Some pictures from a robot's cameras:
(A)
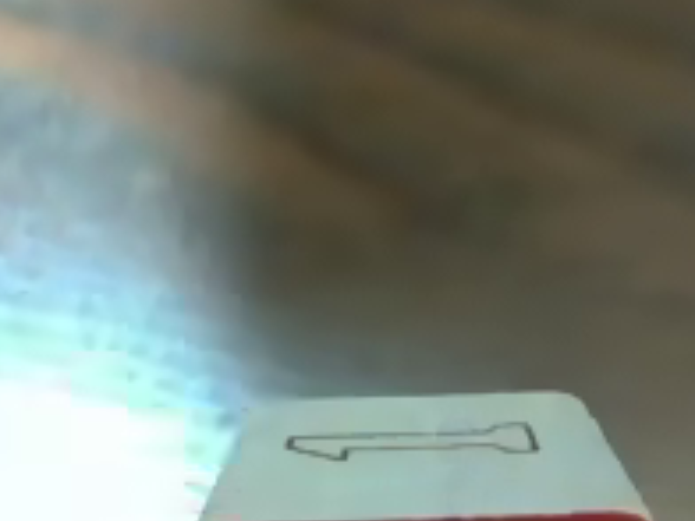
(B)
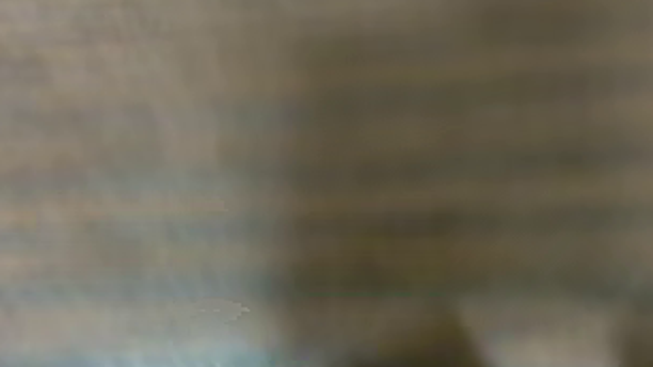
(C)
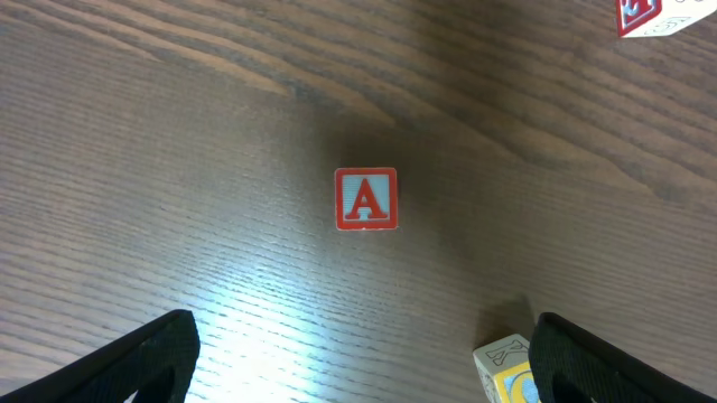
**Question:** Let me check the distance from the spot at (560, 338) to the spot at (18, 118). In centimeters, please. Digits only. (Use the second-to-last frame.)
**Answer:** 11.7

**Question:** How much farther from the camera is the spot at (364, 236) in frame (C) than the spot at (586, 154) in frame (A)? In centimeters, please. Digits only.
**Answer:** 5.6

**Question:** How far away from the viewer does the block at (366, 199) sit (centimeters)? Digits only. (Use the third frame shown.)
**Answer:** 17.5

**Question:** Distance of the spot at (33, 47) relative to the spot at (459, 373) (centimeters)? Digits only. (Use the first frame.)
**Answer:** 6.8

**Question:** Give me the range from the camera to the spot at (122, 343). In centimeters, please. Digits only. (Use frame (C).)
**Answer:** 7.3

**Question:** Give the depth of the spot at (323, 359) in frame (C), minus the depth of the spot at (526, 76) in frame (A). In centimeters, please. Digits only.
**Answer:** 5.7

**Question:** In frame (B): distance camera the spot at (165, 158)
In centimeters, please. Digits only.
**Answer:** 14.6

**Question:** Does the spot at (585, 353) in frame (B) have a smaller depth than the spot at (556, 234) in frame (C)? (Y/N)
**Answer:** Y

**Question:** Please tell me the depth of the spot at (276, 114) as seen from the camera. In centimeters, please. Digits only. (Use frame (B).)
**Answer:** 14.5

